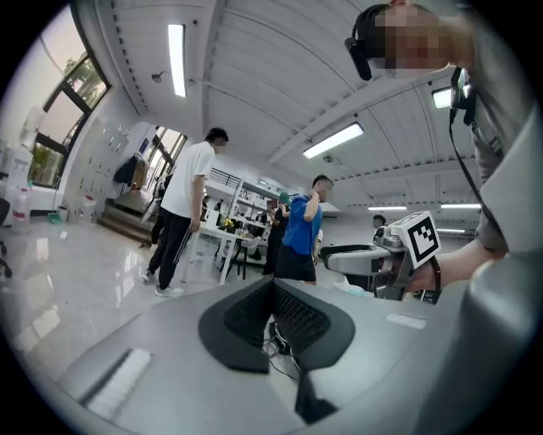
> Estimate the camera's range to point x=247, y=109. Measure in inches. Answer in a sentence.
Along the camera's viewing axis, point x=247, y=109 is 78.2 inches out.
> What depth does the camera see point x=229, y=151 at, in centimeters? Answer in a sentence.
In this image, the depth of point x=229, y=151 is roughly 323.9 centimeters.
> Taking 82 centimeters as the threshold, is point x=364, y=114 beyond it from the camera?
yes
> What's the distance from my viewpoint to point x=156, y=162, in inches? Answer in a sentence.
The range from the camera to point x=156, y=162 is 169.9 inches.
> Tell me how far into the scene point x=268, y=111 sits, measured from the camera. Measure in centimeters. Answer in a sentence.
Point x=268, y=111 sits 192.4 centimeters from the camera.
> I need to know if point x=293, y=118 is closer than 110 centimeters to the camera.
no
